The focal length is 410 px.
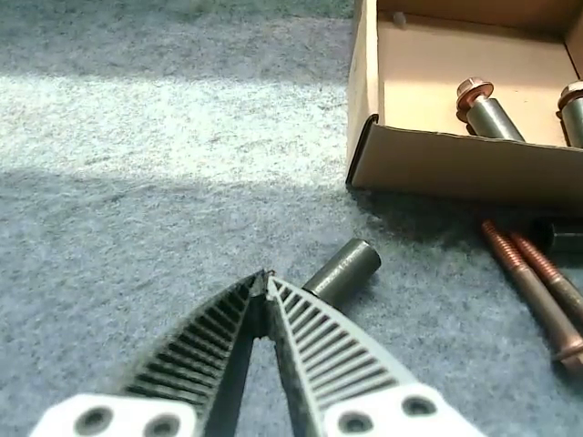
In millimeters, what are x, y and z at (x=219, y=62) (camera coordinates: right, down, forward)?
(-45, -96, 255)

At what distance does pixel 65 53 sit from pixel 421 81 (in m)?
0.219

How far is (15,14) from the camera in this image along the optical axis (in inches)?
10.61

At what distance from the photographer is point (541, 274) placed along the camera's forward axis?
19.0cm

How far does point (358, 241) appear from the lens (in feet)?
0.595

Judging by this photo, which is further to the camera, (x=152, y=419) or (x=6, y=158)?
(x=6, y=158)

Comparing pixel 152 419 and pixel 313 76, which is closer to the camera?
pixel 152 419

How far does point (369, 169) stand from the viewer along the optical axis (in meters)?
0.197

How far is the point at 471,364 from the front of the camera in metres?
0.173

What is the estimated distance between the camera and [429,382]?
0.168 meters

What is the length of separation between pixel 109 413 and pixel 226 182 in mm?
150

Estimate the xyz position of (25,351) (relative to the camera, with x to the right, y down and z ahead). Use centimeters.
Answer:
(-10.7, 5.4, 16.6)

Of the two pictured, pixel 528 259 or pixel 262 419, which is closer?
pixel 262 419

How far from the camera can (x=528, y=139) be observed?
0.234 metres

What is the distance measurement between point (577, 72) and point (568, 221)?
13.2 centimetres

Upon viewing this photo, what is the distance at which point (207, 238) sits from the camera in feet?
0.641

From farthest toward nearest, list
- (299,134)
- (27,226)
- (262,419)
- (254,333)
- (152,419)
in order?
(299,134) > (27,226) > (262,419) > (254,333) > (152,419)

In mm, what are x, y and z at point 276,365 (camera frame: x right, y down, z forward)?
(-6, 60, 168)

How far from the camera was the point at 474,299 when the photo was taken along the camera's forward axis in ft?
0.614

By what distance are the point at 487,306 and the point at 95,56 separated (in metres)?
0.259

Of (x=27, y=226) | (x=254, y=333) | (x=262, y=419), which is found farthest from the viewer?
(x=27, y=226)

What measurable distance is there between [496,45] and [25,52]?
300 mm

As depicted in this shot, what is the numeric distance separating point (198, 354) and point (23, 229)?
14.9 cm
